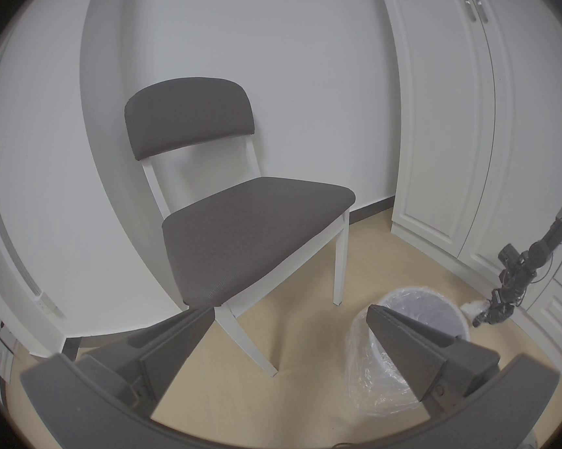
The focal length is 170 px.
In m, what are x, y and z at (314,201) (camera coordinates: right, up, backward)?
(0.066, 0.046, -0.334)

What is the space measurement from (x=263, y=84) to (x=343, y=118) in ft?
1.313

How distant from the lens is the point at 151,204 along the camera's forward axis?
1.691 feet

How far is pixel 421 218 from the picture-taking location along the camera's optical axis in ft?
2.114

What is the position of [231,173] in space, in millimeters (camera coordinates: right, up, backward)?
(-198, 204, -645)

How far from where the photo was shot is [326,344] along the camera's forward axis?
45.7 centimetres

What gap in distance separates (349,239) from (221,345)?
0.792m

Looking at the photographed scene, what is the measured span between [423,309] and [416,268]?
43.1cm

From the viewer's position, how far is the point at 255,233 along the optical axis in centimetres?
26.4

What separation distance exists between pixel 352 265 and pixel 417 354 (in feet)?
2.482

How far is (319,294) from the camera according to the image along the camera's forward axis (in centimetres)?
63.2

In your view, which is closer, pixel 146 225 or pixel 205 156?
pixel 146 225

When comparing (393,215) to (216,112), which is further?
(393,215)

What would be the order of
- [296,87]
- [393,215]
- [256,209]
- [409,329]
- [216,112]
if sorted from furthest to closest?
[393,215], [296,87], [216,112], [256,209], [409,329]

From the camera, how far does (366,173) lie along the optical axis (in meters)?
0.895

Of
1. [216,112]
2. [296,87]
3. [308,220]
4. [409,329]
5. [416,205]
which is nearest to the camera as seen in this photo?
[409,329]

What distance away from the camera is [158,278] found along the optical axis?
0.438 meters

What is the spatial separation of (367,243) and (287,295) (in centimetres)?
51.3

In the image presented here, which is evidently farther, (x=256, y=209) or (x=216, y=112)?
(x=216, y=112)

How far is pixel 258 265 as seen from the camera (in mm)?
211

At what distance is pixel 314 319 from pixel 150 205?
2.311ft

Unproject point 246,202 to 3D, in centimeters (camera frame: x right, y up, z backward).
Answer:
(-8.0, 5.3, -39.0)

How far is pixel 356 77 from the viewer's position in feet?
2.010
